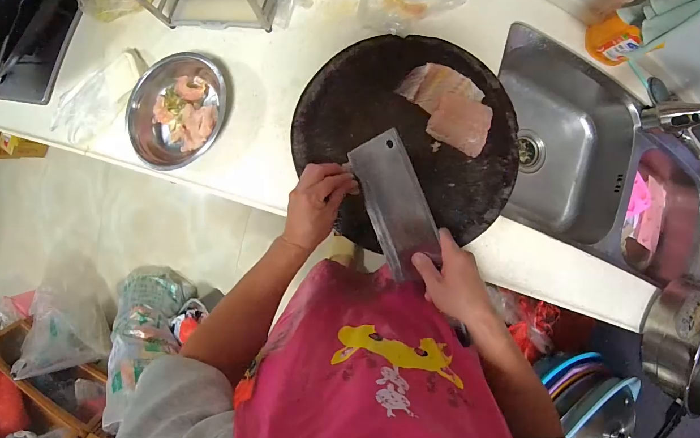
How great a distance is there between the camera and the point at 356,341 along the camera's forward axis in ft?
1.288

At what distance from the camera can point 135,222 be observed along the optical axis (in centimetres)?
146.7

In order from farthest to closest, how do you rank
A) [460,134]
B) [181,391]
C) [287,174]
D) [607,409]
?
[607,409] → [287,174] → [460,134] → [181,391]

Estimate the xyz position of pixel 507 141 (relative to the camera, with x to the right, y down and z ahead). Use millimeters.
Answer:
(254, -132, 521)

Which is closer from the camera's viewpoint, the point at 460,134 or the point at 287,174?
the point at 460,134

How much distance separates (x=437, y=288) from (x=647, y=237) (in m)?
0.803

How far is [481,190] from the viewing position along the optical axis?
1.734ft

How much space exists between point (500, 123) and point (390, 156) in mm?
212

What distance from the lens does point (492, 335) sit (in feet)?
1.250

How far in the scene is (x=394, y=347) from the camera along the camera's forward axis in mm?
384

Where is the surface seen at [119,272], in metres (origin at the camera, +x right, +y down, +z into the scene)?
(-1.143, 0.233, 1.431)

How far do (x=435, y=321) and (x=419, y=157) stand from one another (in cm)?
25.2

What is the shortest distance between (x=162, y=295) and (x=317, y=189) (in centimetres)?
113.0

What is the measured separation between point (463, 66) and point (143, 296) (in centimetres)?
135.0

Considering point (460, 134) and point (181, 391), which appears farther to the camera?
point (460, 134)

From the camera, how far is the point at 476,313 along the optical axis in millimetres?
389

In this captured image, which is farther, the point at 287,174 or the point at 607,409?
the point at 607,409

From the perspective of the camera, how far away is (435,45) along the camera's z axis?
518mm

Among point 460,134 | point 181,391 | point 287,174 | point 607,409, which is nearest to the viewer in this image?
point 181,391

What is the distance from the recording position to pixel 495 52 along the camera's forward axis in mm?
531

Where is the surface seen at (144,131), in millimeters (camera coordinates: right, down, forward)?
(-382, -171, 554)

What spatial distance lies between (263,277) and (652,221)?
1.022 metres

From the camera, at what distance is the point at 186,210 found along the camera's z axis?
1.486 m
